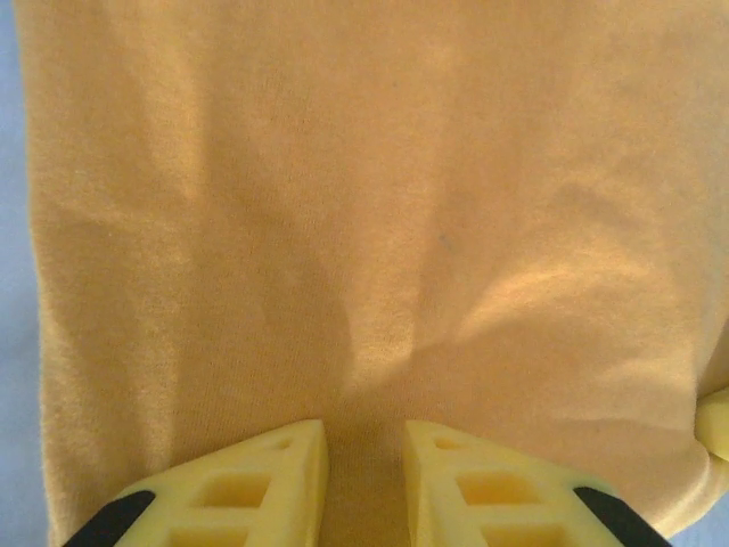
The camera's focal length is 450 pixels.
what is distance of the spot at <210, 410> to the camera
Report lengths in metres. The camera is separated from the spot at <210, 410> by 0.083 m.
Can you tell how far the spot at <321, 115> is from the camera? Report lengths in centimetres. The range from the camera to the spot at <321, 115> is 9.2 cm.
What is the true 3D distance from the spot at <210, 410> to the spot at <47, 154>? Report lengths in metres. In the real scene, the spot at <210, 410> and the spot at <47, 154> are separated by 0.052 m, point to point.
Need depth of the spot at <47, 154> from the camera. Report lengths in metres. From where the picture was taken, the spot at <47, 154> is about 0.073 m away.
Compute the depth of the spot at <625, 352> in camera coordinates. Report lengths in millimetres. Seen from the camera, the spot at <625, 352> lies at a depth of 122 mm.
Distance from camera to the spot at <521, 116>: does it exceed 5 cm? Yes
